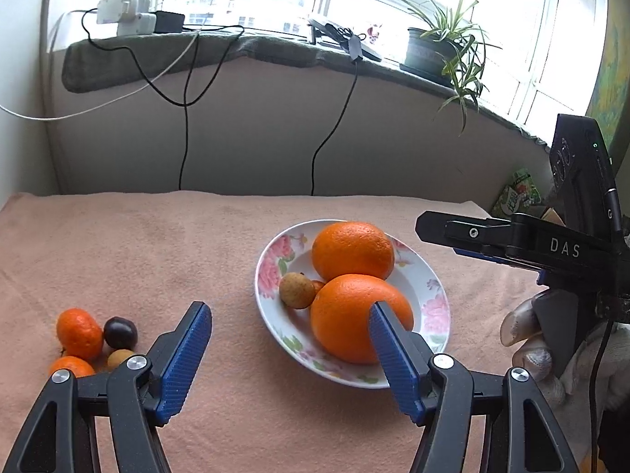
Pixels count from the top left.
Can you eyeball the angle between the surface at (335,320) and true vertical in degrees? 31°.
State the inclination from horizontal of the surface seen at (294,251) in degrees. 33°.
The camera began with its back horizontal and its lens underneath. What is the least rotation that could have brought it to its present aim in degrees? 52°.
